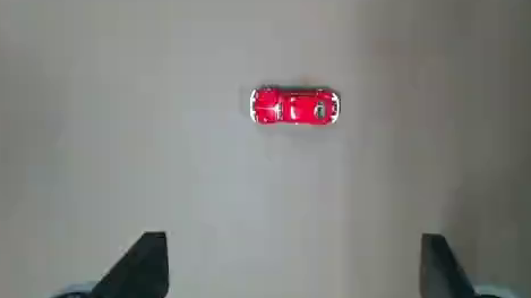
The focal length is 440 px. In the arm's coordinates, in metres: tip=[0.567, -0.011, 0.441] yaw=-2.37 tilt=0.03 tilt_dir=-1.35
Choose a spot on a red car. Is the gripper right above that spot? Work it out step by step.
Red car: pixel (274, 104)
Where the gripper would land: (314, 106)
Gap right in the image ≈ -0.052 m
Gap up in the image ≈ 0.001 m
Image right, in the arm's axes = (cos(yaw), sin(yaw)) = (cos(-2.37), sin(-2.37)) = (-0.717, -0.697)
Image up, in the arm's axes = (-sin(yaw), cos(yaw)) = (0.697, -0.717)
Move = gap right × image right + gap up × image up = -0.052 × (-0.717, -0.697) + 0.001 × (0.697, -0.717) = (0.038, 0.036) m
Target = tip + move = (0.567, -0.011) + (0.038, 0.036) = (0.605, 0.025) m
Distance to move = √(0.038² + 0.036²) = 0.052 m
Lined up (within 0.02 m)? 0.052 ≥ 0.02, so no
